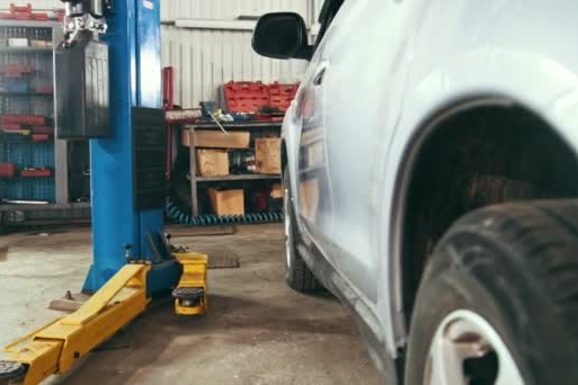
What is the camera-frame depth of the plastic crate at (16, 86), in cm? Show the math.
Edge pixels: (4, 85), (28, 86)
Physical span across the view: about 26.4 cm
Span in the image = sqrt((28 - 4)^2 + (86 - 85)^2) = 24 px
Focal length: about 600 px
Distance from the camera = focal length * physical span / span in the image = 600 * 26.4 / 24 = 660.0 cm
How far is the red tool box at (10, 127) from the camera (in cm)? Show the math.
Edge pixels: (0, 126), (21, 126)
Physical span across the view: about 24.4 cm
Span in the image = 21 - 0 = 21 px
Distance from the camera = focal length * physical span / span in the image = 600 * 24.4 / 21 = 697.1 cm
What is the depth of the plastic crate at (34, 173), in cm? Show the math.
Edge pixels: (20, 172), (52, 172)
Physical span across the view: about 35.7 cm
Span in the image = 52 - 20 = 32 px
Distance from the camera = focal length * physical span / span in the image = 600 * 35.7 / 32 = 669.4 cm
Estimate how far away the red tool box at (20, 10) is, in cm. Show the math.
Edge pixels: (9, 11), (32, 11)
Physical span across the view: about 26.3 cm
Span in the image = 32 - 9 = 23 px
Distance from the camera = focal length * physical span / span in the image = 600 * 26.3 / 23 = 686.1 cm
